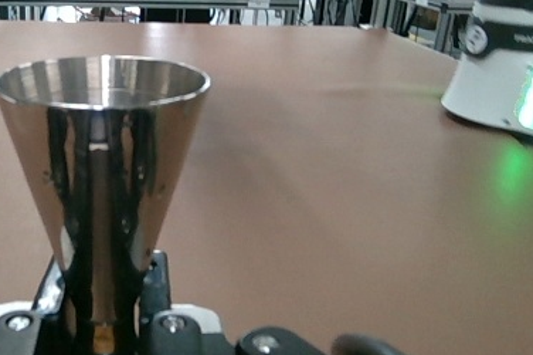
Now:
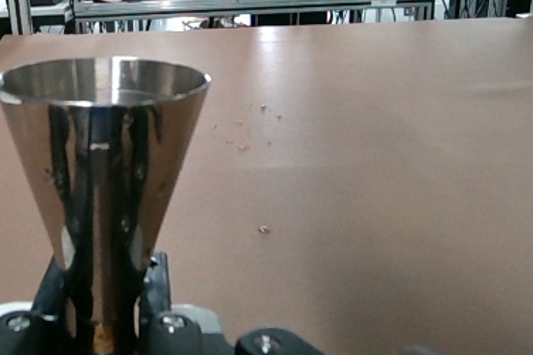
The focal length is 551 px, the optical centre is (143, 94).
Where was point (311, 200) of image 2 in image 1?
[187, 175]
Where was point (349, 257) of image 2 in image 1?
[213, 216]
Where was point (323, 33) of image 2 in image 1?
[205, 32]
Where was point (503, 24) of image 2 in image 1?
[349, 33]
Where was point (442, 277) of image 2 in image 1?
[276, 228]
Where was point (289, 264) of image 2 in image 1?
[170, 222]
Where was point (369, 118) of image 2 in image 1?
[236, 110]
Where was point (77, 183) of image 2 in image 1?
moved
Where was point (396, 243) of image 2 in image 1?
[247, 206]
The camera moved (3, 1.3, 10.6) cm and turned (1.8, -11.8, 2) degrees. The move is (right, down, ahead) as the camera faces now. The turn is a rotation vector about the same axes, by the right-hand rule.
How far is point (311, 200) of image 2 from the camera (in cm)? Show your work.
In image 1: (187, 175)
Lens distortion: small
Corrected for the turn = (187, 175) rotated by (-1.8, 11.8, -2) degrees = (309, 193)
Parallax in y = 193 − 200 = -7 px, too small to triangulate
Estimated depth ≈ 46.9 cm
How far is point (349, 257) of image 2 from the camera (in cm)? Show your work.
In image 1: (213, 216)
Lens distortion: small
Corrected for the turn = (213, 216) rotated by (-1.8, 11.8, -2) degrees = (339, 236)
Parallax in y = 236 − 257 = -21 px
Pixels from centre = 236 − 94 = 142 px
Depth = (focal length × move down − pixels from centre × move ahead) ÷ parallax = (551 × 1.3 − 142 × 10.6) ÷ (-21) = (716.3 − 1505.2) ÷ (-21) = -788.9 ÷ (-21) = 37.6 cm
